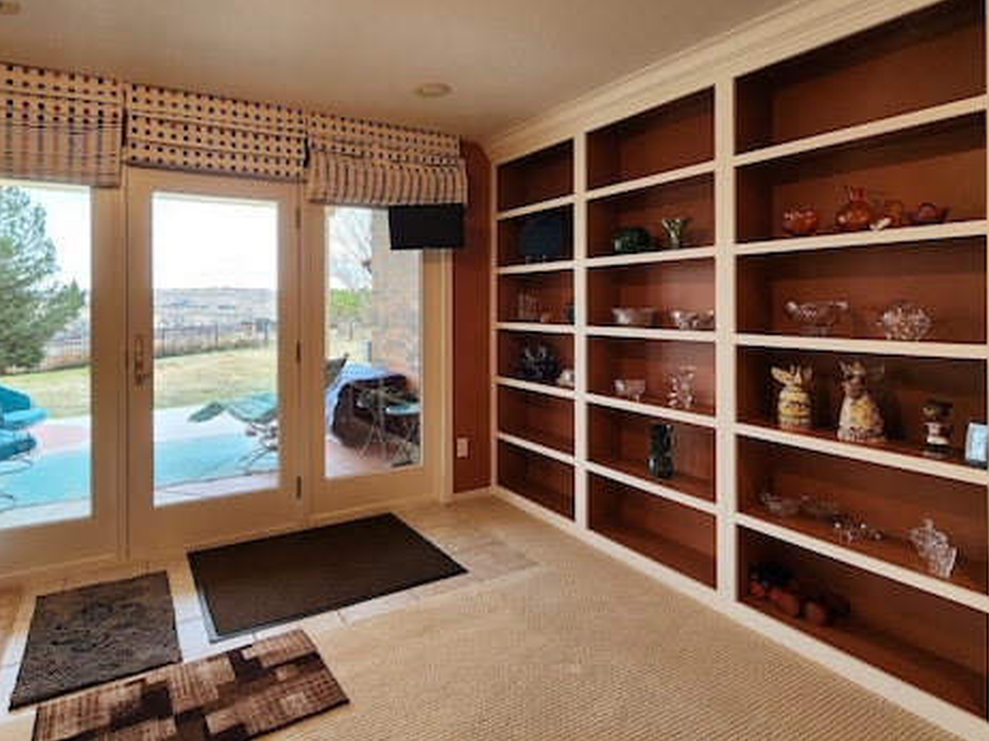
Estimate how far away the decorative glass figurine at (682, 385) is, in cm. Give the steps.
Edges: (683, 365), (679, 408)
True span ≈ 21.4 cm
Span in pixels = √((683 - 679)² + (408 - 365)²) = 43 px
Focal length ≈ 570 px
Distance = focal length × true span / span in pixels = 570 × 21.4 / 43 = 283.7 cm
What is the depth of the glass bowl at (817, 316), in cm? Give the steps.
Edges: (785, 311), (849, 310)
True span ≈ 25.0 cm
Span in pixels = √((849 - 785)² + (311 - 310)²) = 64 px
Distance = focal length × true span / span in pixels = 570 × 25.0 / 64 = 222.7 cm
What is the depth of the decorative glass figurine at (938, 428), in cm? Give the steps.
Edges: (937, 399), (936, 457)
True span ≈ 18.4 cm
Span in pixels = √((937 - 936)² + (457 - 399)²) = 58 px
Distance = focal length × true span / span in pixels = 570 × 18.4 / 58 = 180.8 cm
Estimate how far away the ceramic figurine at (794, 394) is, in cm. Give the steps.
Edges: (794, 365), (795, 432)
True span ≈ 25.7 cm
Span in pixels = √((795 - 794)² + (432 - 365)²) = 67 px
Distance = focal length × true span / span in pixels = 570 × 25.7 / 67 = 218.6 cm
